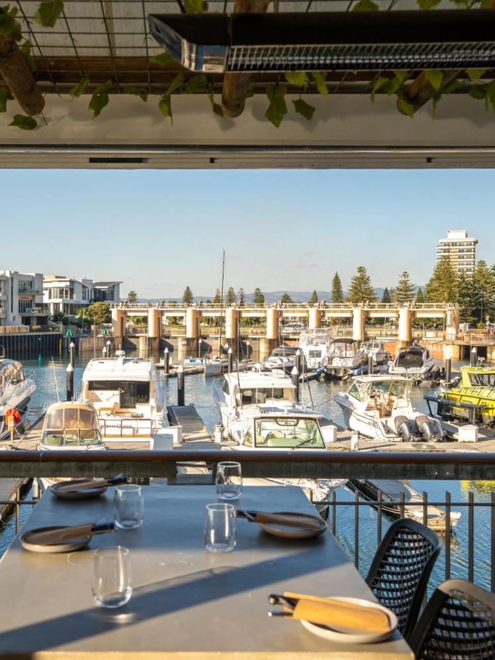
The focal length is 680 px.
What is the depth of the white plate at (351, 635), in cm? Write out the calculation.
Edges: (301, 620), (395, 629)
Physical span ~ 16.8 cm
Span in the image = sqrt((395 - 301)**2 + (629 - 620)**2) = 94 px
Distance from the camera = focal length * physical span / span in the image = 680 * 16.8 / 94 = 121.5 cm
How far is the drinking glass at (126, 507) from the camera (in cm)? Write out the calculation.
Edges: (128, 484), (128, 530)
Physical span ~ 12.4 cm
Span in the image = 530 - 484 = 46 px
Distance from the camera = focal length * physical span / span in the image = 680 * 12.4 / 46 = 183.3 cm
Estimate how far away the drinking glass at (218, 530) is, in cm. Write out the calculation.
Edges: (220, 502), (220, 552)
Physical span ~ 12.5 cm
Span in the image = 552 - 502 = 50 px
Distance from the camera = focal length * physical span / span in the image = 680 * 12.5 / 50 = 170.0 cm
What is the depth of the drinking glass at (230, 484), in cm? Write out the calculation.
Edges: (228, 461), (228, 501)
Physical span ~ 12.5 cm
Span in the image = 501 - 461 = 40 px
Distance from the camera = focal length * physical span / span in the image = 680 * 12.5 / 40 = 212.5 cm
